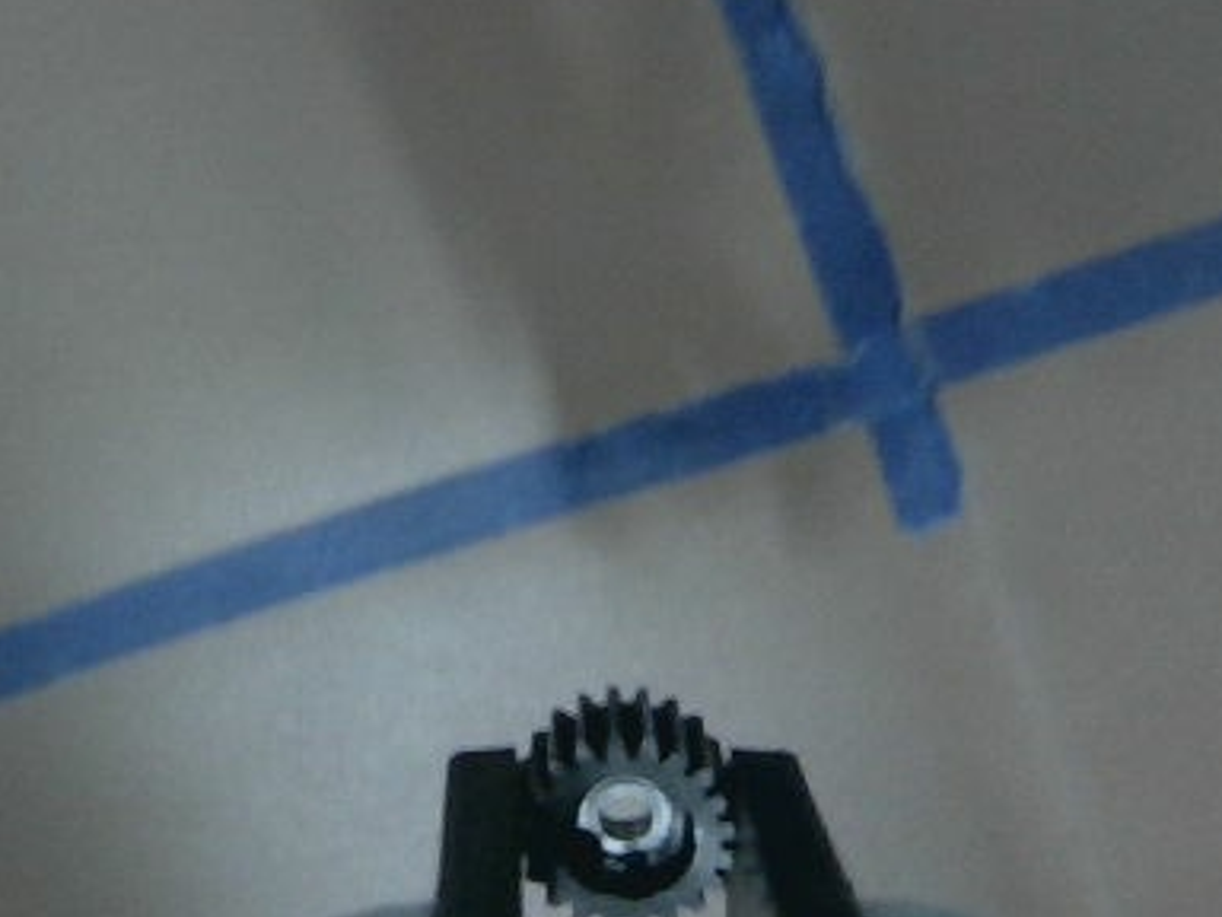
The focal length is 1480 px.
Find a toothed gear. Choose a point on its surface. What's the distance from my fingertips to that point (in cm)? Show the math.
Where the fingertips would meet: pixel (621, 845), depth ~ 16.0 cm
Toothed gear: pixel (622, 772), depth ~ 14.2 cm
Ahead = object depth - fingertip depth = 14.2 - 16.0 = -1.8 cm
Right of the fingertips ~ -0.1 cm
Down from the fingertips ~ -1.4 cm
Total distance = sqrt(ahead**2 + right**2 + down**2) = sqrt((-1.8)**2 + (-0.1)**2 + (-1.4)**2) = 2.3 cm
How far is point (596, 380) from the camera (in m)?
0.192
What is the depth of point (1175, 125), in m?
0.179
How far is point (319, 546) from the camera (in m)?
0.200
